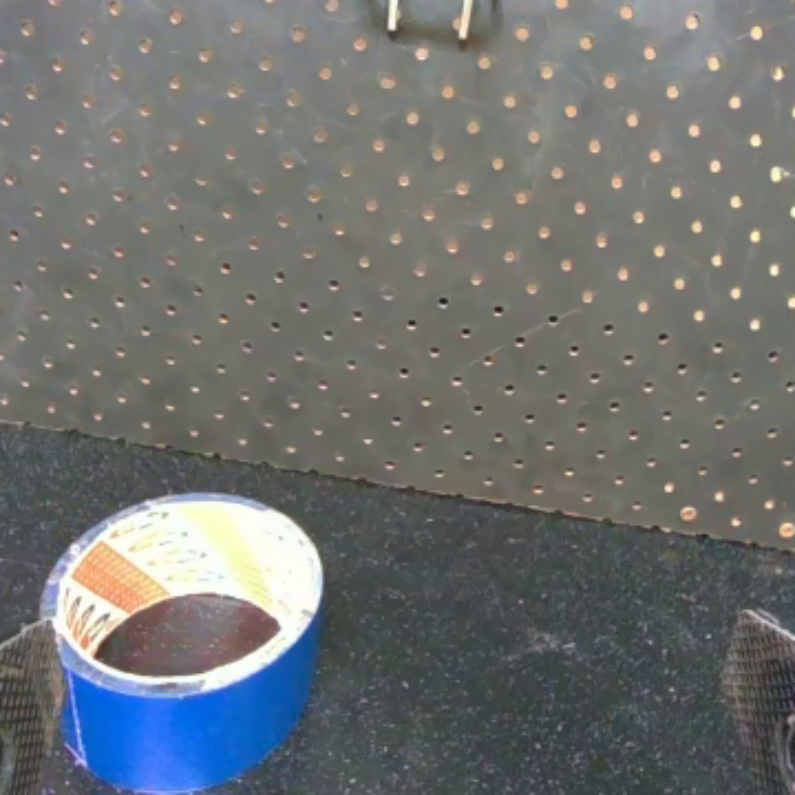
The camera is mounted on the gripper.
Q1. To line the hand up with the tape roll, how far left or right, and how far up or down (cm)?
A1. 6.9cm left and 11.2cm down

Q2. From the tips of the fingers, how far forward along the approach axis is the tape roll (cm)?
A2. 6.7cm

